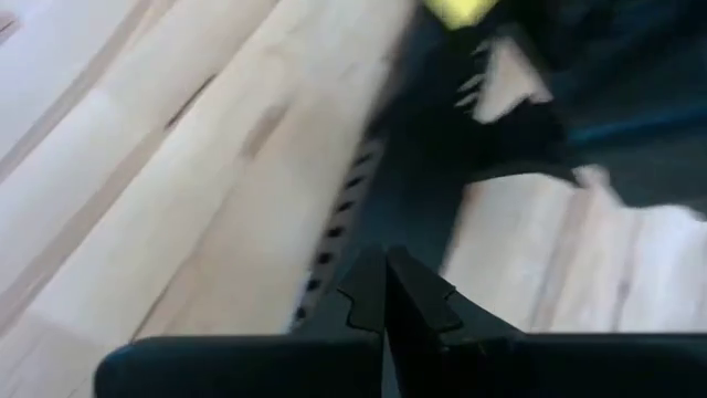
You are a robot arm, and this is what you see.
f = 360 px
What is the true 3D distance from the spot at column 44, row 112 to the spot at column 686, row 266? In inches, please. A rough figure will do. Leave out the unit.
18

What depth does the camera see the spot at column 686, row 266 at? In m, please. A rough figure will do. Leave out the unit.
0.30

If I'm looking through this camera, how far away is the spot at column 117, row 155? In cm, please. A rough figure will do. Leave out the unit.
18

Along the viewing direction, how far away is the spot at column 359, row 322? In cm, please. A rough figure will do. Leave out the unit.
6

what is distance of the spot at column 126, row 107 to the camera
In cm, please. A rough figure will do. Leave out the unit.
19

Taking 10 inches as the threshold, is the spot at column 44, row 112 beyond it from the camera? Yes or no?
No.

